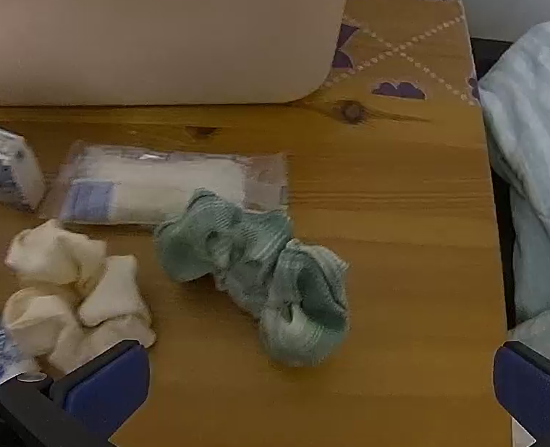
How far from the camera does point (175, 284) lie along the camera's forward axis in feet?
0.840

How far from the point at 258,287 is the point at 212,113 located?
117 millimetres

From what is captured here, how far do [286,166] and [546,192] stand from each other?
6.25 inches

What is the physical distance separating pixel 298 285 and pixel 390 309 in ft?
0.216

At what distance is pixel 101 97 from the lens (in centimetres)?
28.4

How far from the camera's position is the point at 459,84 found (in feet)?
1.040

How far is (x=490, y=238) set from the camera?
0.269 meters

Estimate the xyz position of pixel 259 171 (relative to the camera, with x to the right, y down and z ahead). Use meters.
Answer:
(-0.008, -0.027, 0.278)

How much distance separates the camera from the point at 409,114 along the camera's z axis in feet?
0.998

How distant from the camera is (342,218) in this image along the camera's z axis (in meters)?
0.273

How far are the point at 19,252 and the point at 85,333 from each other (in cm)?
4.7

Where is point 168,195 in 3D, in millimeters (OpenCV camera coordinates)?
(-54, -14, 263)

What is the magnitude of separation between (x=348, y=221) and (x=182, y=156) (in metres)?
0.093

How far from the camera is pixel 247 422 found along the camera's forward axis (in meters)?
0.231

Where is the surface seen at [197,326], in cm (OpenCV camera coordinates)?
(-3.7, 4.9, 24.8)

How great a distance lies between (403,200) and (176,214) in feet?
0.389

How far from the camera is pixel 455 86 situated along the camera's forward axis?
316 mm

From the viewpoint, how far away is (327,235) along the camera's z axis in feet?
0.882
